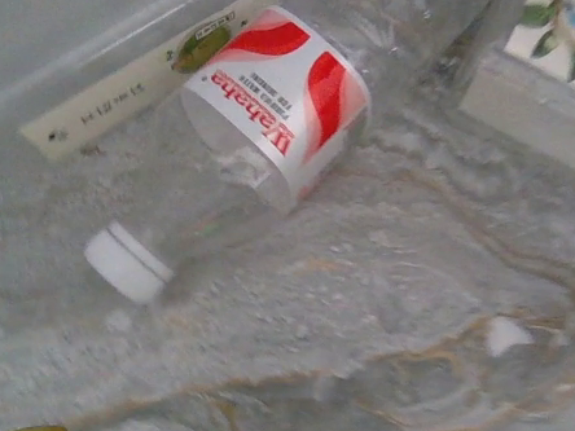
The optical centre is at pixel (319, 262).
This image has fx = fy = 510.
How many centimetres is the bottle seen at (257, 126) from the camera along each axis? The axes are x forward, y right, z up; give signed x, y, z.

(18.3, -2.3, 4.9)

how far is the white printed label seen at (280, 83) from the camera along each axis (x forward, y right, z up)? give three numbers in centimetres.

(18.6, -1.4, 6.6)

